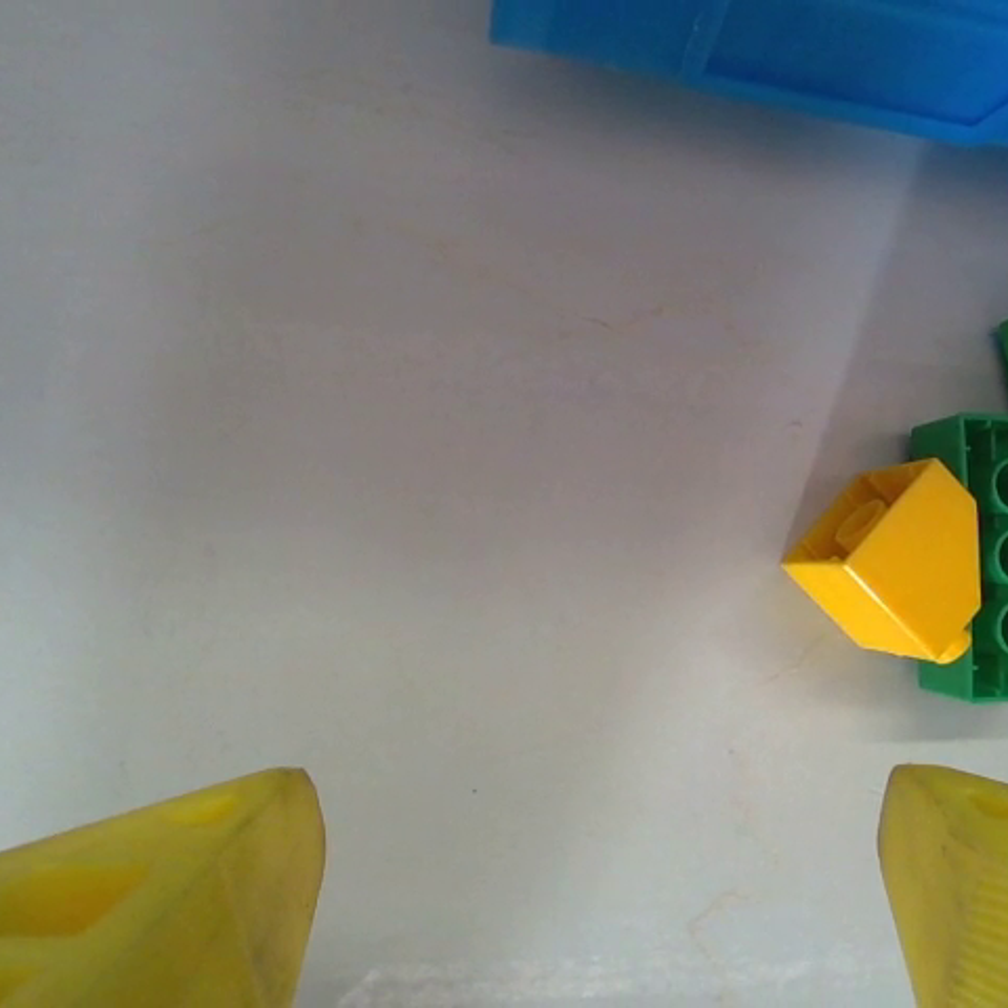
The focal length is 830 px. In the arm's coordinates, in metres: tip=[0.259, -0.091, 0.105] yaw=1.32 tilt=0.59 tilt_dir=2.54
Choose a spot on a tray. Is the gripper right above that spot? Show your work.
Tray: pixel (901, 64)
Spot straight below the gripper: (508, 703)
Error right in the picture ~ 0.077 m
Error up in the picture ~ 0.131 m
Picture right, in the arm's axes = (cos(yaw), sin(yaw)) = (cos(1.32), sin(1.32)) = (0.248, 0.969)
Picture up, in the arm's axes = (-sin(yaw), cos(yaw)) = (-0.969, 0.248)
Move = error right * picture right + error up * picture up = 0.077 * (0.248, 0.969) + 0.131 * (-0.969, 0.248) = (-0.108, 0.107) m
New position = tip + move = (0.259, -0.091) + (-0.108, 0.107) = (0.151, 0.016) m
Distance to move = sqrt((-0.108)**2 + 0.107**2) = 0.152 m
Lined up (within 0.02 m)? 0.152 >= 0.02, so no
